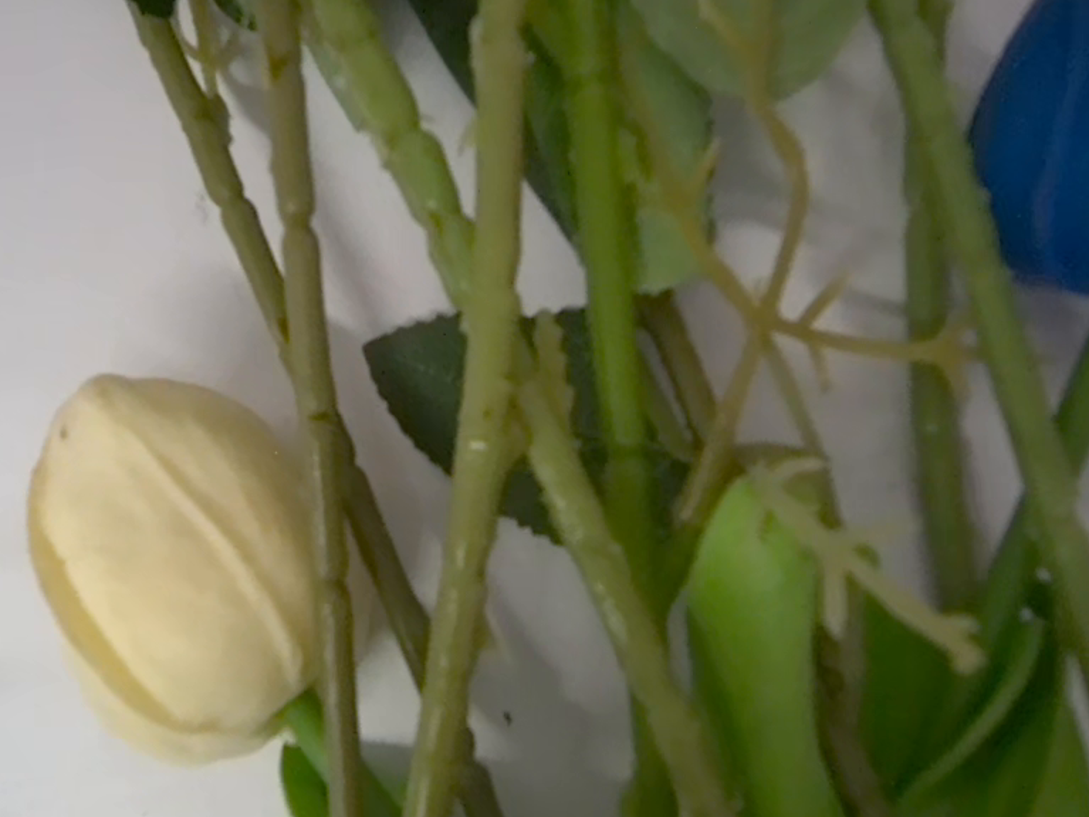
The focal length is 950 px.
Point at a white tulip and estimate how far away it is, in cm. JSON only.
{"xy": [171, 492], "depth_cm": 10.0}
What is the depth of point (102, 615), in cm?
10.1
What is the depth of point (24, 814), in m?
0.13
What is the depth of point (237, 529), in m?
0.10
